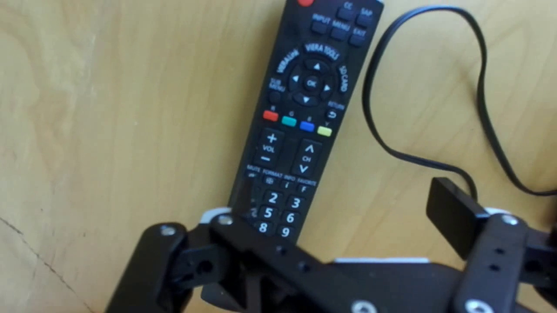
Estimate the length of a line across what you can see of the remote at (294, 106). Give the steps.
Actual size ≈ 4.8 cm
Opposite edges: (260, 94), (340, 124)
Size in the image = √((340 − 260)² + (124 − 94)²) = 85 px
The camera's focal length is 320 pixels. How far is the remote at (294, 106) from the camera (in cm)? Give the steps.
Distance = focal length × actual size / size in the image = 320 × 4.8 / 85 = 18.1 cm
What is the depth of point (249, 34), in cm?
18.5
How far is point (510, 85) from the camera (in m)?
0.207
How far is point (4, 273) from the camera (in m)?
0.221
